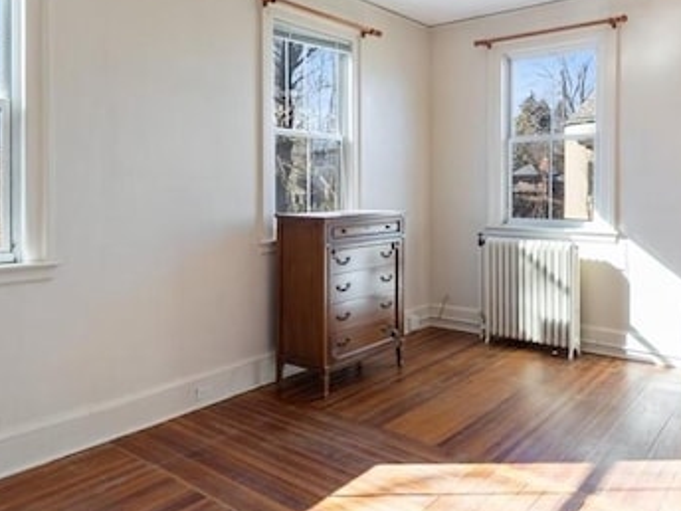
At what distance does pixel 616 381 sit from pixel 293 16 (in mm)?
3322

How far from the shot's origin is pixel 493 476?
269cm

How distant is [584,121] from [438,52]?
1539mm

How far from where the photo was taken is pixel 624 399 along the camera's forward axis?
11.7 ft

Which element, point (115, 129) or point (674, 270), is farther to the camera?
point (674, 270)

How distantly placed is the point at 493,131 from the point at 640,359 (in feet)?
7.10

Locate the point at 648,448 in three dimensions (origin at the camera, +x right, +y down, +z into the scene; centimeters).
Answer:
(154, 95, 292)

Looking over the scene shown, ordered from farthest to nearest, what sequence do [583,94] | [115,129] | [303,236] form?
[583,94] > [303,236] > [115,129]

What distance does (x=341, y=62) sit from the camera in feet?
14.7

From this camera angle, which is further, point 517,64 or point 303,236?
point 517,64

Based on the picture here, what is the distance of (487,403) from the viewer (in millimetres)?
3557

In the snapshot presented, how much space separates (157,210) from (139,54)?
859 mm

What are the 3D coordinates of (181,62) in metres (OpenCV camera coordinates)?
(-0.92, -1.13, 3.34)

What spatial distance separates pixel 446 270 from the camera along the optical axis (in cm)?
538

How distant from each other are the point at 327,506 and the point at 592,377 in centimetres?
233

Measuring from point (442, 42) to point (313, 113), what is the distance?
1731mm

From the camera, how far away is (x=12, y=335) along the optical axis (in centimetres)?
281

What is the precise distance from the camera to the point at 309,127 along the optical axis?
4.27 metres

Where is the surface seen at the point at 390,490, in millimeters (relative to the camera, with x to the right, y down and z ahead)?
(226, 998, 2599)

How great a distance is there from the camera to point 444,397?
3.67m

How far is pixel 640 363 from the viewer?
13.9ft

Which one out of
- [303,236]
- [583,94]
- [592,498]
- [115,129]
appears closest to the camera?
[592,498]

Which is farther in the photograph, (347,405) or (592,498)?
(347,405)
